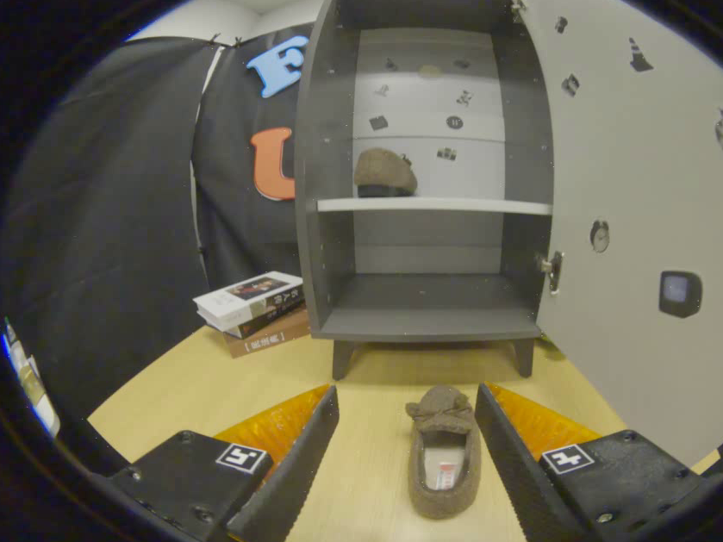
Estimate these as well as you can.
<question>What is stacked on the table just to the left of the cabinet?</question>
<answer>It is a small stack of books.</answer>
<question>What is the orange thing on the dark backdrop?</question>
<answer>It is a large cut-out letter U.</answer>
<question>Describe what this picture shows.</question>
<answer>A robot gripper with two open fingers is over a brown shoe on a pale wooden surface, in front of an open grey cabinet with a brown hat-like item on its shelf.</answer>
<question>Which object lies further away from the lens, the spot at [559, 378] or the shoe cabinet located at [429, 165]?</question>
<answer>shoe cabinet located at [429, 165]</answer>
